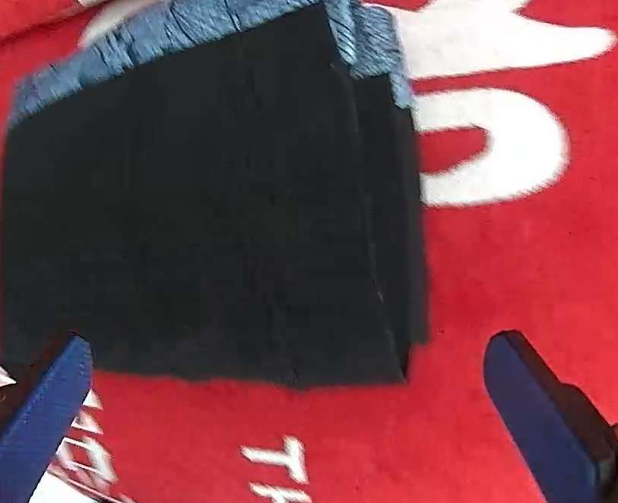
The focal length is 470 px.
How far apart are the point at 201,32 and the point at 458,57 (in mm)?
129

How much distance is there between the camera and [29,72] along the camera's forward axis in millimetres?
347

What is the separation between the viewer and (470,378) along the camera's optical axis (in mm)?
214

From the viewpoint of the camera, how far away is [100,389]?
30.9cm

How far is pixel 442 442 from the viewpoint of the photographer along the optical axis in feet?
0.73

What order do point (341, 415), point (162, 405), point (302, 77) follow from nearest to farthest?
point (302, 77) → point (341, 415) → point (162, 405)

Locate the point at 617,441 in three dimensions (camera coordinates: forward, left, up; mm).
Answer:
(71, -60, -39)

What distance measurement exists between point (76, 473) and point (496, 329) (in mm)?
366

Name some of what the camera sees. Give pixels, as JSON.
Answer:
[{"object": "pants", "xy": [207, 207]}]

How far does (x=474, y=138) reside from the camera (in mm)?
211

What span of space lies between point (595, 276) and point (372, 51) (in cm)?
15.0

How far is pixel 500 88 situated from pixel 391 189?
0.08 m

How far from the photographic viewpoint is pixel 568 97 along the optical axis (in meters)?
0.20

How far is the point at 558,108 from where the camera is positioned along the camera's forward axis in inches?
7.73

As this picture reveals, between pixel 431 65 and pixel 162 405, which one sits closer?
pixel 431 65

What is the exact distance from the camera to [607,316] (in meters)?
0.19

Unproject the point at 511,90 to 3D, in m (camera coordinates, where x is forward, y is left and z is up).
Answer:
(0.204, -0.100, 0.076)
